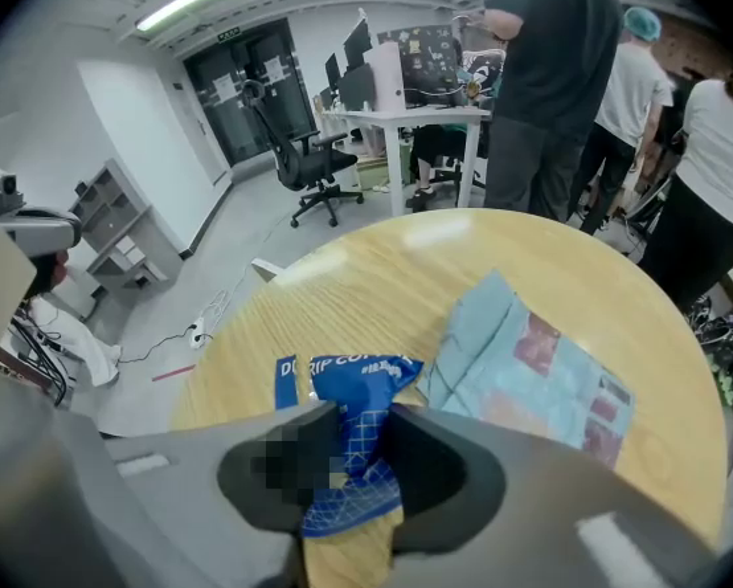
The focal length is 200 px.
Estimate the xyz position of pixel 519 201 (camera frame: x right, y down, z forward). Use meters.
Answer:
(0.604, -0.371, 0.650)

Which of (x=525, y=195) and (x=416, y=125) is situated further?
(x=416, y=125)

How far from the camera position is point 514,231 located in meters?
0.196

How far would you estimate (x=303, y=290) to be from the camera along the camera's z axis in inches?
7.40

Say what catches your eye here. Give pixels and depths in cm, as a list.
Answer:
- packet [532, 366]: 10.4 cm
- blue wrapper [355, 440]: 9.2 cm

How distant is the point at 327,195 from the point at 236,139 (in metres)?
3.257

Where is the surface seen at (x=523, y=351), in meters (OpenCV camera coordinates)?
(0.105, 0.037, 0.111)

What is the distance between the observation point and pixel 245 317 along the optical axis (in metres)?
0.180

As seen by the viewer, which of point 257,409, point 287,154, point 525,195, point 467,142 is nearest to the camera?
point 257,409

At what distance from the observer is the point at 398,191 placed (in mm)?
1057

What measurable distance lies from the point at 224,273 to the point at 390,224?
1.713m

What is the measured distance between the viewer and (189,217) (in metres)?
1.857

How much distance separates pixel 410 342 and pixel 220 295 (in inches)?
62.99

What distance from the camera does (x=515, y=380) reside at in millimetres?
100

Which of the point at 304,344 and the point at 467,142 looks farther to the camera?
the point at 467,142

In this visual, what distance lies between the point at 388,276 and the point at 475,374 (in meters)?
0.109

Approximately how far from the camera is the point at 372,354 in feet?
0.449

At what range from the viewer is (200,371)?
0.482ft
